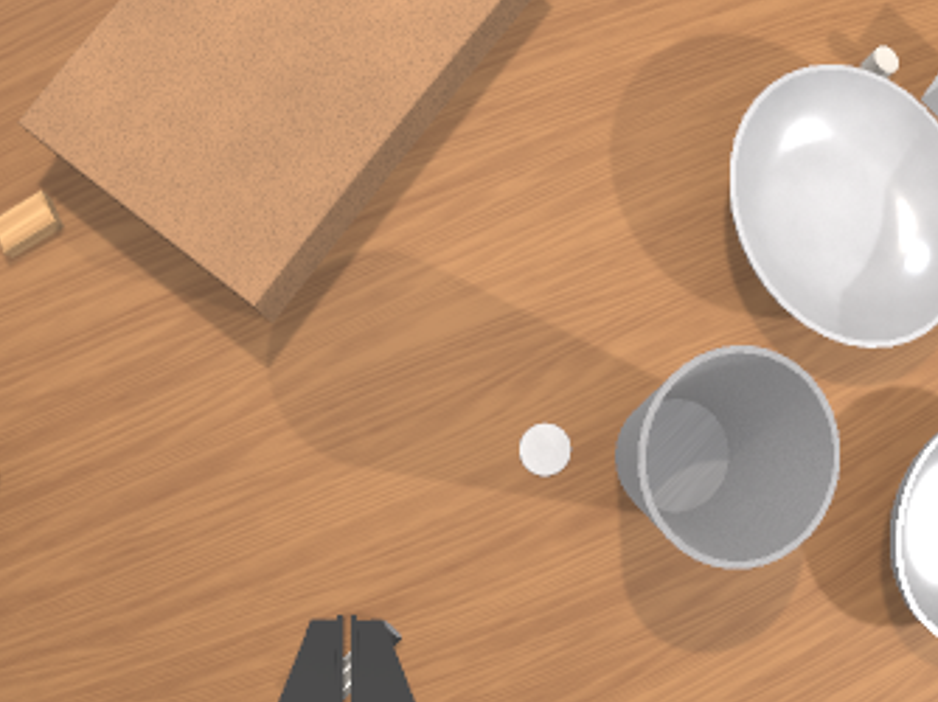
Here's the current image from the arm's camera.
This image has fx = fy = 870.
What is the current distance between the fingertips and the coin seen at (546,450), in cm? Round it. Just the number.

30

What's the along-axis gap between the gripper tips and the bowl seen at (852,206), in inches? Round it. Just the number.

12

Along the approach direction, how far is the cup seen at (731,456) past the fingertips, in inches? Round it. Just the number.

10

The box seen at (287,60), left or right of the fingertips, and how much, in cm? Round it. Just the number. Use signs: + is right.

-3

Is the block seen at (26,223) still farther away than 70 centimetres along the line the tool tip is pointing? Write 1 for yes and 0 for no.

0

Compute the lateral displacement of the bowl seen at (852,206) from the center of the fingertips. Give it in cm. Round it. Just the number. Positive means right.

27

